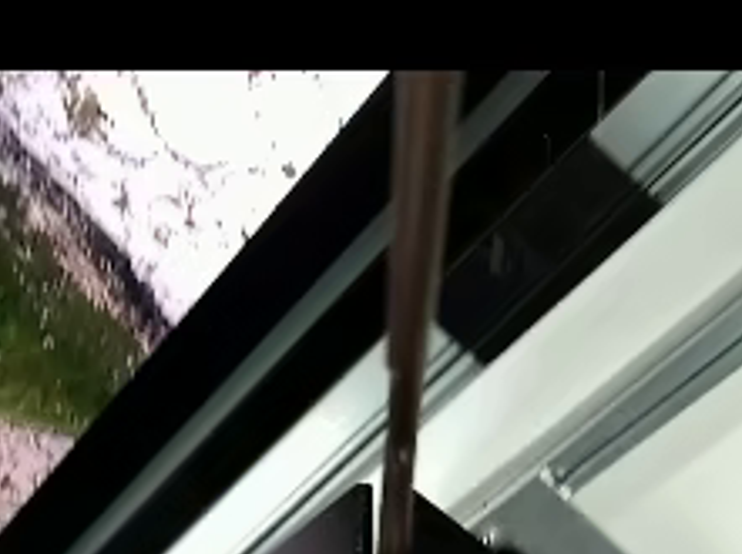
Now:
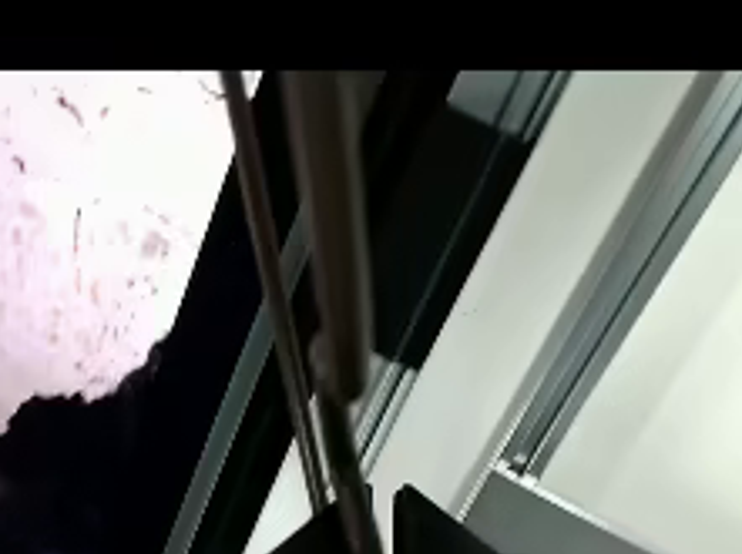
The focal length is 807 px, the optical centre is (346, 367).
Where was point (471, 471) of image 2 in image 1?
[504, 469]
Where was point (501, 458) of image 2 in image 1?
[547, 466]
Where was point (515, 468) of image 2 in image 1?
[555, 478]
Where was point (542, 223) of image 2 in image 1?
[646, 270]
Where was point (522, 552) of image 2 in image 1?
[537, 553]
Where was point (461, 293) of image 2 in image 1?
[550, 311]
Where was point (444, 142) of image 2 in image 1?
[582, 171]
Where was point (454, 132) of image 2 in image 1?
[594, 165]
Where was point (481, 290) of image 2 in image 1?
[570, 313]
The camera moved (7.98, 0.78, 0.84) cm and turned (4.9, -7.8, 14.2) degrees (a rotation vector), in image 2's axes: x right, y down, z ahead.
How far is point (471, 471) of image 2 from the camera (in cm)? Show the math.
Same point in image 1: (504, 469)
Lens distortion: small
Corrected for the turn = (504, 469) rotated by (-4.9, 7.8, -14.2) degrees = (654, 486)
Disparity in x = 654 − 471 = 183 px
Pixels from centre = 654 − 346 = 308 px
Depth = (focal length × move right − pixels from centre × move ahead) ÷ disparity = (807 × 7.98 − 308 × 0.84) ÷ 183 = (6439.86 − 258.72) ÷ 183 = 6181.14 ÷ 183 = 33.8 cm
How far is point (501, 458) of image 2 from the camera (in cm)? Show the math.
Same point in image 1: (547, 466)
Lens distortion: small
Corrected for the turn = (547, 466) rotated by (-4.9, 7.8, -14.2) degrees = (699, 473)
Disparity in x = 699 − 501 = 198 px
Pixels from centre = 699 − 346 = 353 px
Depth = (focal length × move right − pixels from centre × move ahead) ÷ disparity = (807 × 7.98 − 353 × 0.84) ÷ 198 = (6439.86 − 296.52) ÷ 198 = 6143.34 ÷ 198 = 31.0 cm
